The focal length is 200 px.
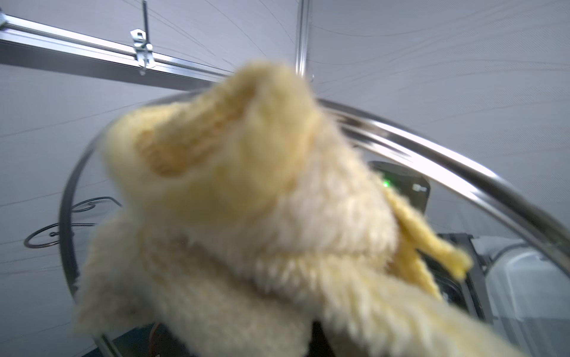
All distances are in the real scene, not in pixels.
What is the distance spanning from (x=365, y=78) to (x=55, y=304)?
881mm

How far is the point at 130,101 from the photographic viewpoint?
1.340ft

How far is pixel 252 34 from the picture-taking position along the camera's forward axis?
576mm

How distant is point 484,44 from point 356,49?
0.297 metres

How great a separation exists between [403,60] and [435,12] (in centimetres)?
10.6

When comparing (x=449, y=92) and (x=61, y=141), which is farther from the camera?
(x=449, y=92)

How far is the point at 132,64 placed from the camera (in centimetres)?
35.1

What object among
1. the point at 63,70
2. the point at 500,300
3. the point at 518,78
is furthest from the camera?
the point at 518,78

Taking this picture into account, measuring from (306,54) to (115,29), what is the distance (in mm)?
547

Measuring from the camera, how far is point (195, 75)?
44.6cm

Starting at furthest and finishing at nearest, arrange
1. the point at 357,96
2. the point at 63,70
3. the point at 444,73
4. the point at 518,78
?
the point at 357,96 > the point at 444,73 > the point at 518,78 > the point at 63,70

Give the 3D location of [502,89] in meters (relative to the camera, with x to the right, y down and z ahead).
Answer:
(0.465, -0.167, 0.421)

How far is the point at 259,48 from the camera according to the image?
0.601 m

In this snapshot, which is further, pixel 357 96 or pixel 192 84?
pixel 357 96

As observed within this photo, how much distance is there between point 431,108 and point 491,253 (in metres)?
0.429

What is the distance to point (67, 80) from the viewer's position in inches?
13.35

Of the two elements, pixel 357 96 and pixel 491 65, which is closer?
pixel 491 65

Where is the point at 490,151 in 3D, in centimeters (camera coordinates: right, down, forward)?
(46.3, -4.6, 44.3)

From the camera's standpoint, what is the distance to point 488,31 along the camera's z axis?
424 mm

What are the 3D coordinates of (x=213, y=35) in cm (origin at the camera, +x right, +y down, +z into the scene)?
(-17.3, -32.3, 49.7)

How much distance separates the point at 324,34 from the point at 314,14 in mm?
83

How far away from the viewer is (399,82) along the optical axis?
54.7 centimetres

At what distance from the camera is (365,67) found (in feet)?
1.978
